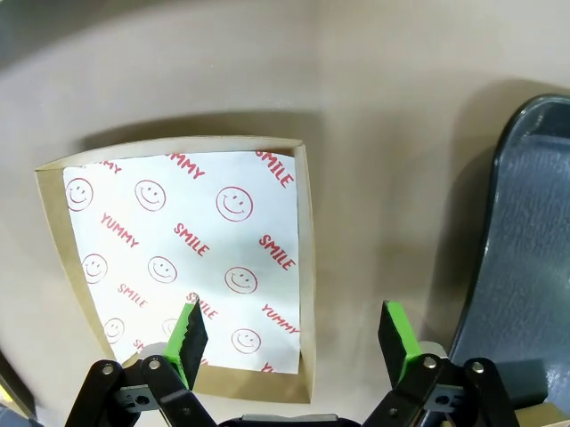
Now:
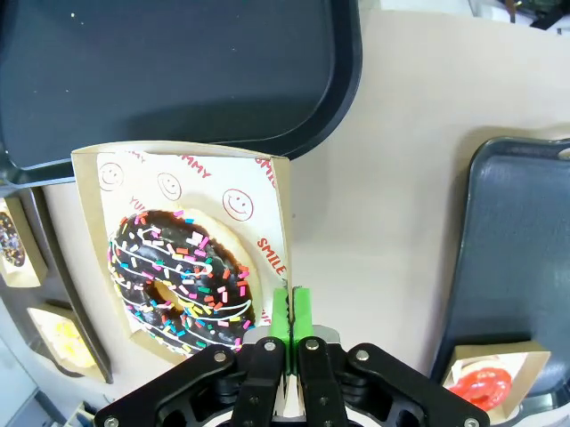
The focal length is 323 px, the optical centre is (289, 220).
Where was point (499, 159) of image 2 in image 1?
[540, 142]
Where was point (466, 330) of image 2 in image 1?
hidden
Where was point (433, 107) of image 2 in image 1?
[417, 32]
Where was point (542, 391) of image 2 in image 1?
out of view
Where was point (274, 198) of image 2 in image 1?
moved
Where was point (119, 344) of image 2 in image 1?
[33, 380]
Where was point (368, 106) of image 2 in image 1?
[281, 33]
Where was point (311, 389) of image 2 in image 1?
on the gripper
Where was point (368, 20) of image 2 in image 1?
out of view
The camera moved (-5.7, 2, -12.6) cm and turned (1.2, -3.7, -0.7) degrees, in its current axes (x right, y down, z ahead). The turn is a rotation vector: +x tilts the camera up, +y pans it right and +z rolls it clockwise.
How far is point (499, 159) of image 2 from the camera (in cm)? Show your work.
In image 1: (540, 142)
Lens distortion: too large to triangulate
Depth ≈ 23.3 cm
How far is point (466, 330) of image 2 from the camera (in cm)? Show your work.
In image 1: hidden, so can't triangulate
Depth ≈ 30.4 cm
